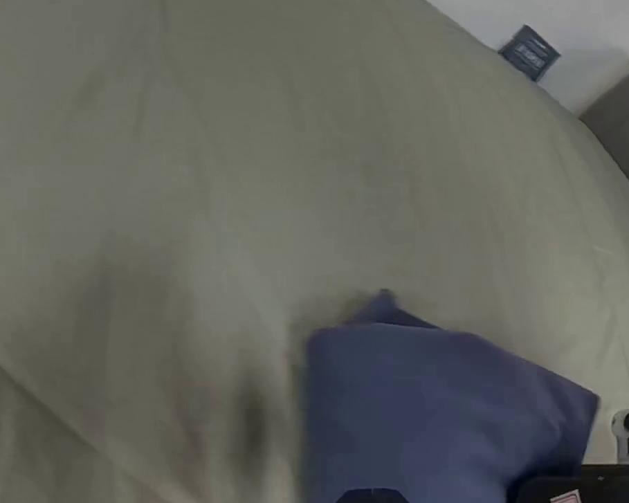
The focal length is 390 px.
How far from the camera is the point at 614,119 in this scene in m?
0.967

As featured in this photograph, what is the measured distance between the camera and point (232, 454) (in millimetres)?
151

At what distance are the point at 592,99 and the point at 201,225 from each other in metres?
1.421

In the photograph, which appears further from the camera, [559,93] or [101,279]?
[559,93]

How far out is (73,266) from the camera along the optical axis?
0.165 m

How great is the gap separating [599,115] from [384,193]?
3.922ft

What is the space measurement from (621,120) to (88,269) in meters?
1.366

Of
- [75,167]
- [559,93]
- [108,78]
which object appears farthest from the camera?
[559,93]

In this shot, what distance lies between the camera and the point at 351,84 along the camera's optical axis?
0.368m

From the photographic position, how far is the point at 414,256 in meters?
0.274

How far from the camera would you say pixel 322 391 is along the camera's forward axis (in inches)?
7.08

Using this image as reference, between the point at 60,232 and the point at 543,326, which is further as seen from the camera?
the point at 543,326

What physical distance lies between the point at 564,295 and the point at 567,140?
57.9 cm

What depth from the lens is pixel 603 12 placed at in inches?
34.33

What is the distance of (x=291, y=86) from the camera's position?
12.55 inches

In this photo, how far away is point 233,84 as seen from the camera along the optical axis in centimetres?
28.5

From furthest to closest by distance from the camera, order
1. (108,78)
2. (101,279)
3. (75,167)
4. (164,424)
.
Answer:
(108,78), (75,167), (101,279), (164,424)

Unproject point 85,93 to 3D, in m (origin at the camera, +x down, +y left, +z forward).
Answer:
(-0.107, 0.149, 0.220)

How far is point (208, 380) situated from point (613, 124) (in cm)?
134.6

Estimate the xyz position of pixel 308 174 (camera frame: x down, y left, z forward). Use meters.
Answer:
(-0.053, 0.005, 0.268)

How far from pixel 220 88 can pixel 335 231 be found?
139 mm

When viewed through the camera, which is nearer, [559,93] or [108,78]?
[108,78]

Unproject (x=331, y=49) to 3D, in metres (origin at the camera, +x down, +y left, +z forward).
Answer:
(-0.218, -0.012, 0.394)
